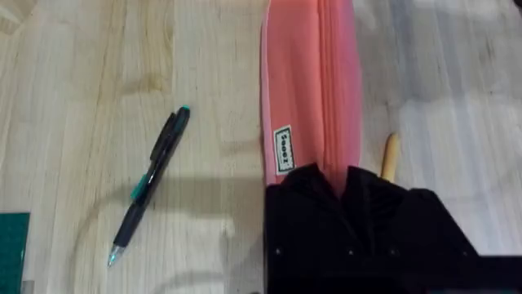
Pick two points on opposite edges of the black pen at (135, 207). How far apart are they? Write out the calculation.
Real size ~ 14.7 cm
Opposite edges: (107, 265), (185, 105)
Size in pixels = sqrt((185 - 107)**2 + (265 - 105)**2) = 178 px
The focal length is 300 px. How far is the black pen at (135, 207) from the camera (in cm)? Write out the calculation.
Depth = focal length * real size / size in pixels = 300 * 14.7 / 178 = 24.8 cm
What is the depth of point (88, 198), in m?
0.252
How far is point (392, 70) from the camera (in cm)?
30.7
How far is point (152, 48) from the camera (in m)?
0.286
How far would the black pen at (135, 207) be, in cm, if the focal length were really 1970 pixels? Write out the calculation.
Depth = focal length * real size / size in pixels = 1970 * 14.7 / 178 = 162.7 cm
